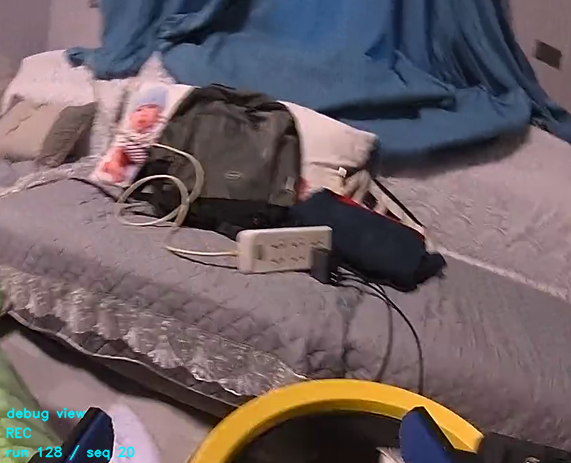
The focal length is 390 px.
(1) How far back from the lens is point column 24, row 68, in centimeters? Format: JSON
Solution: {"answer_cm": 156.5}
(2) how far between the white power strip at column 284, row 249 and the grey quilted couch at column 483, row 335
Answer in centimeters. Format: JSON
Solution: {"answer_cm": 43.0}
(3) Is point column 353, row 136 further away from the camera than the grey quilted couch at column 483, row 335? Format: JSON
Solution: {"answer": true}
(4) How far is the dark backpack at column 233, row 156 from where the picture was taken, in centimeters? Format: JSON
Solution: {"answer_cm": 98.0}
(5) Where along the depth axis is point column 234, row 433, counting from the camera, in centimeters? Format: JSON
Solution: {"answer_cm": 26.0}
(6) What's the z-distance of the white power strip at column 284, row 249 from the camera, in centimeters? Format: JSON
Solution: {"answer_cm": 74.3}
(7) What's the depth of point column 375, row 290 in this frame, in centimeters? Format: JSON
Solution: {"answer_cm": 75.9}
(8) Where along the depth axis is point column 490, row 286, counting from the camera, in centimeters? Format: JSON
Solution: {"answer_cm": 94.7}
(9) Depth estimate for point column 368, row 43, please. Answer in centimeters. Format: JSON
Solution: {"answer_cm": 130.8}
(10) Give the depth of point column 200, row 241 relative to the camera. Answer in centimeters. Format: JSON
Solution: {"answer_cm": 80.8}
